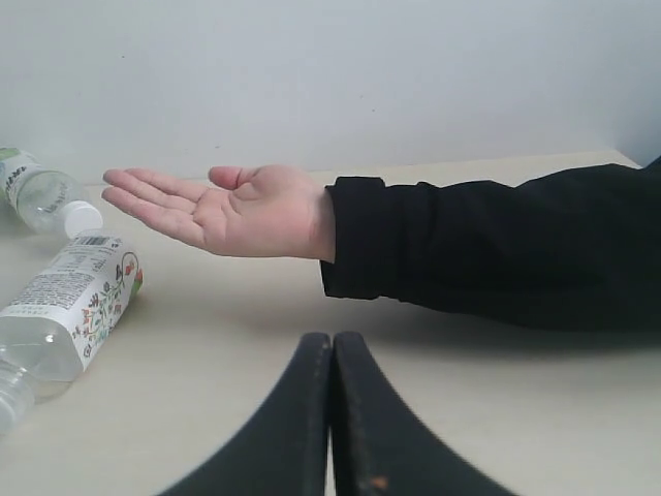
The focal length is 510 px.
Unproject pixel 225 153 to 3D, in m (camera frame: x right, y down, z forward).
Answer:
(-0.139, -0.100, 0.687)

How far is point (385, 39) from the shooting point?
619mm

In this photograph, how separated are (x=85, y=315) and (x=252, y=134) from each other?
36.2 centimetres

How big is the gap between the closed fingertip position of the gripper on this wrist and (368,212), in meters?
0.220

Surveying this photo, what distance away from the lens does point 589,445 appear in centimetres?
32.0

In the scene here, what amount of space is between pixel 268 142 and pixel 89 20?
248 millimetres

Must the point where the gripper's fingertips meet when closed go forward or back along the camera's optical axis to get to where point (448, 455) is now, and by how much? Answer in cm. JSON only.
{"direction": "back", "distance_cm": 4.9}

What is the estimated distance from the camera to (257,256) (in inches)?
13.77

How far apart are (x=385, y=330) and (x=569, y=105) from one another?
0.445 m

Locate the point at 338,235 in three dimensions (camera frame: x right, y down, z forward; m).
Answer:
(0.006, 0.005, 0.332)

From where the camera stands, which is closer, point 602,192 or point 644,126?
point 602,192

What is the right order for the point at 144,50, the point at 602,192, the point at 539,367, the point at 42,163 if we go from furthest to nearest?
the point at 42,163 > the point at 144,50 > the point at 539,367 > the point at 602,192

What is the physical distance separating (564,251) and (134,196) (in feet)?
0.960

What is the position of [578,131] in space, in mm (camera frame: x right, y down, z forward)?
(338, -130, 693)

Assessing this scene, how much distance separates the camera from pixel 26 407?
347 mm

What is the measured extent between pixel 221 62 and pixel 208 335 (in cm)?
35.7

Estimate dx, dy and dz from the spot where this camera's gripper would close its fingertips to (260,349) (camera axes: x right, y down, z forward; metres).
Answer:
(-0.053, 0.065, 0.283)

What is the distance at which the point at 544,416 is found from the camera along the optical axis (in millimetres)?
340

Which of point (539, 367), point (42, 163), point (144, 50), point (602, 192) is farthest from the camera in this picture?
point (42, 163)

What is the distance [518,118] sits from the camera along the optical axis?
0.680m

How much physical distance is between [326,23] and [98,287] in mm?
398

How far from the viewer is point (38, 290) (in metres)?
0.376

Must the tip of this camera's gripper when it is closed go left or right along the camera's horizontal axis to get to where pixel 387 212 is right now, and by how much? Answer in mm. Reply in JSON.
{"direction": "right", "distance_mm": 40}

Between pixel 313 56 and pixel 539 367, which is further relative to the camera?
pixel 313 56

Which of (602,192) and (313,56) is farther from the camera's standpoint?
(313,56)

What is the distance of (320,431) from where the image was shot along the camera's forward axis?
3.12 inches

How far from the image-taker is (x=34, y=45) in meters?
0.606
